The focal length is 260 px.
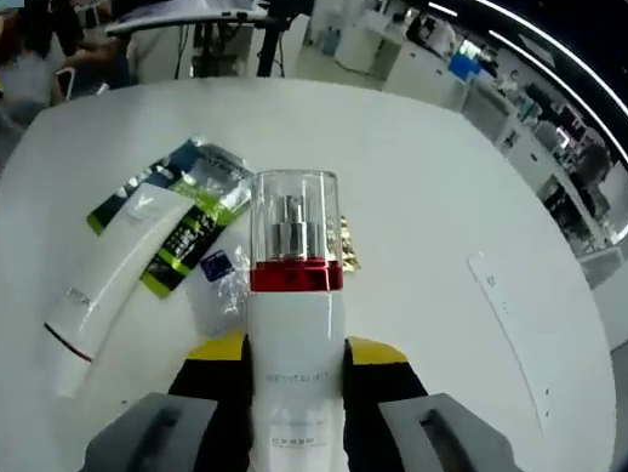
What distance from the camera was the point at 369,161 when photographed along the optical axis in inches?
13.11

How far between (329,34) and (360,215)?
155.93 inches

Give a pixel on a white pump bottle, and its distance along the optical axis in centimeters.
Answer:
(296, 334), 9.1 centimeters

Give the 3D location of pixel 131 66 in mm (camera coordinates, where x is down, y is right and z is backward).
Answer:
(-1158, -1237, -1133)

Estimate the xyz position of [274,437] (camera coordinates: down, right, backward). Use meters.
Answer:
(0.085, -0.015, -0.083)

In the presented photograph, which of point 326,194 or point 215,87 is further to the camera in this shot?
point 215,87

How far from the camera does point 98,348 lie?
11.7 centimetres

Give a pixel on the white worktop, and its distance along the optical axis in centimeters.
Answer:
(450, 212), 32.7 centimeters

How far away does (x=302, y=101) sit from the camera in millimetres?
394

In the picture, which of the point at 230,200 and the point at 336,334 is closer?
the point at 336,334

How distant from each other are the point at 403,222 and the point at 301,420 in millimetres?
239

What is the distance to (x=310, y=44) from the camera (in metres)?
3.266

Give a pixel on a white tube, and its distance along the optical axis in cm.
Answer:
(110,279), 13.7 cm

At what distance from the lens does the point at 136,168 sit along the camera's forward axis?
21.5cm

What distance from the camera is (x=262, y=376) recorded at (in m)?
0.088

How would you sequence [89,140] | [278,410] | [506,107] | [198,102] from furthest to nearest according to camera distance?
[506,107]
[198,102]
[89,140]
[278,410]

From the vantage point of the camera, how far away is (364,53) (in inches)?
104.40

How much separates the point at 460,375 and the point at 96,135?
0.491m

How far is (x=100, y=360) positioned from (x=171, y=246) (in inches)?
4.23

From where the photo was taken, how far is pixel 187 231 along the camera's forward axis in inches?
7.48
